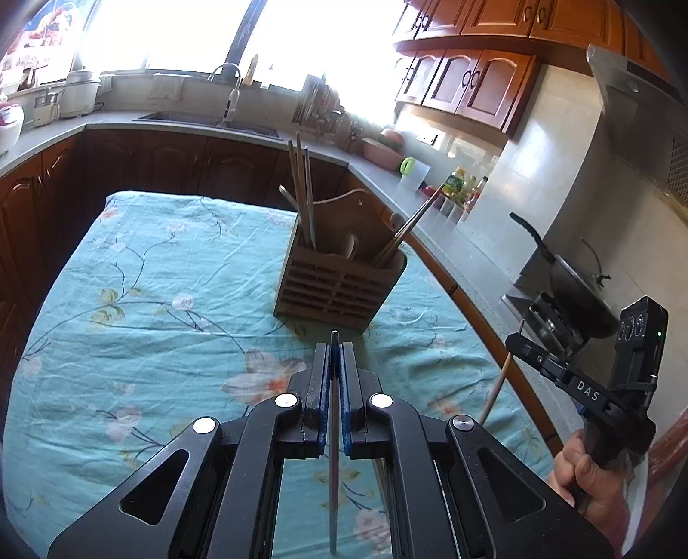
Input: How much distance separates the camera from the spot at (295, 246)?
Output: 0.302 metres
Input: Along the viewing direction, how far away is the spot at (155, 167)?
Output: 0.989 metres
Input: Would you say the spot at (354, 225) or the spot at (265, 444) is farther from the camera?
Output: the spot at (354, 225)
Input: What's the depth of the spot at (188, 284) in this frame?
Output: 0.343 metres
